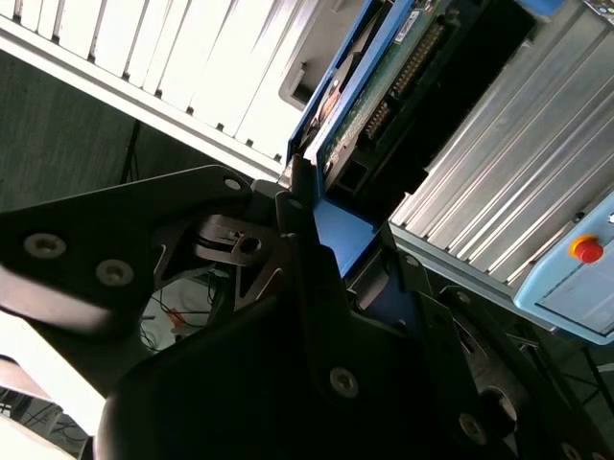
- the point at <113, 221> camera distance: 0.08 m
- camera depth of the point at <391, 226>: 0.53 m
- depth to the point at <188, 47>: 0.42 m
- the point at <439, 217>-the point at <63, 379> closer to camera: The point at <63, 379>
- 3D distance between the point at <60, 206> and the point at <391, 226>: 0.48 m
